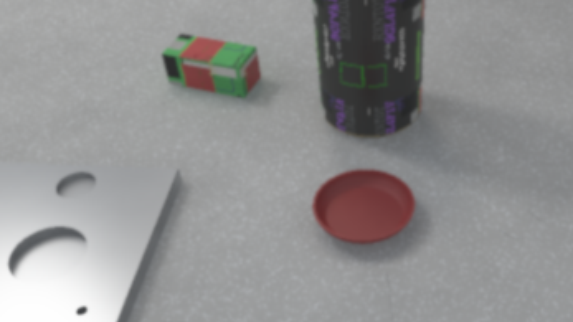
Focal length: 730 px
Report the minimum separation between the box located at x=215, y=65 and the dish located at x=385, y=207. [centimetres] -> 11.3 centimeters
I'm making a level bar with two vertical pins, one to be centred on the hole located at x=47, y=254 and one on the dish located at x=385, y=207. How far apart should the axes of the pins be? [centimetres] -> 17.3 centimeters
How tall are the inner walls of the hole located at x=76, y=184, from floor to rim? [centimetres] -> 0.5 centimeters
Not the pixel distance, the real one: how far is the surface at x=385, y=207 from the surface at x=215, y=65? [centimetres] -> 16.3 centimeters
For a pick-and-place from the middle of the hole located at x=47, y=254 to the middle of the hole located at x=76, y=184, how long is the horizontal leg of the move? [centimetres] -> 5.5 centimeters
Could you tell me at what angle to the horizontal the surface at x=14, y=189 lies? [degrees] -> 0 deg
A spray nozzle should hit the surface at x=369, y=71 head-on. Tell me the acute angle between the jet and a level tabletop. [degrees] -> 0 deg
